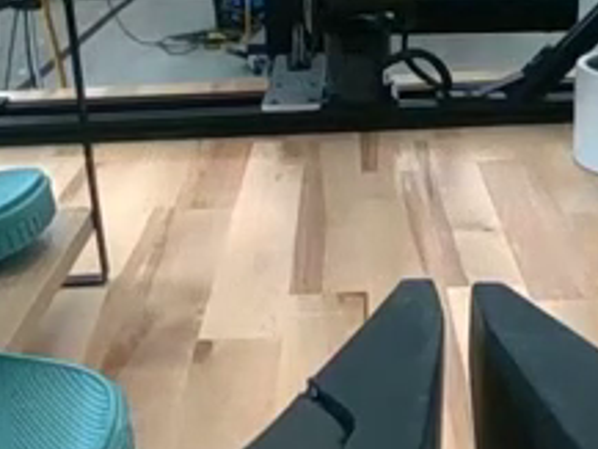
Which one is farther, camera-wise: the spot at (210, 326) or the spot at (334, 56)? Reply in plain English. I'd go with the spot at (334, 56).
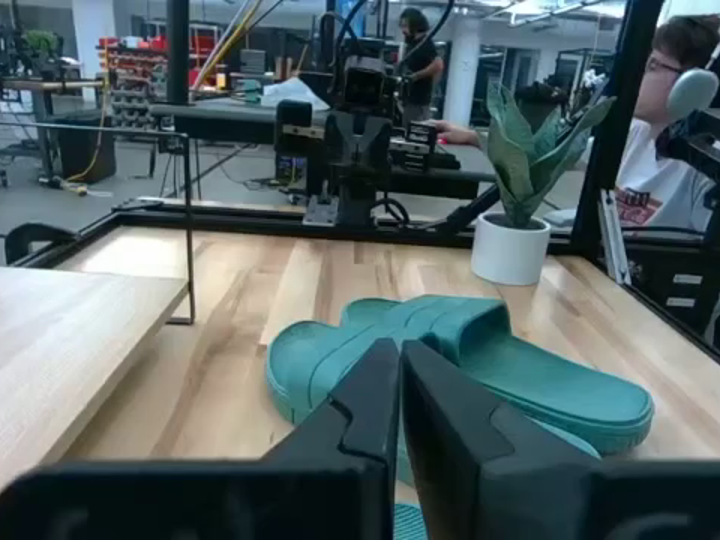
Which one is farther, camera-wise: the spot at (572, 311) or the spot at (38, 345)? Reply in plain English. I'd go with the spot at (572, 311).
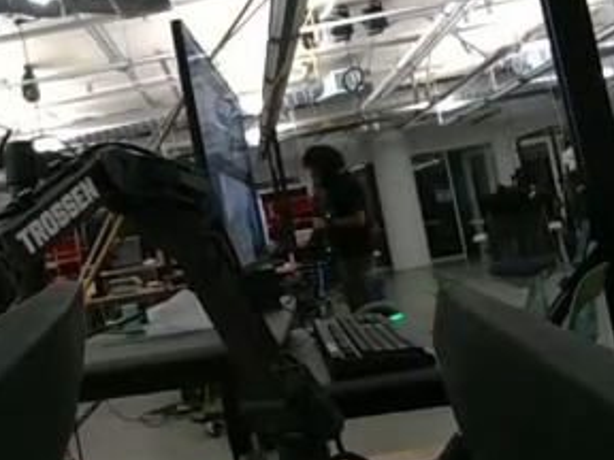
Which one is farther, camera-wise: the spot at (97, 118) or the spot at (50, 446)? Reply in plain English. I'd go with the spot at (97, 118).
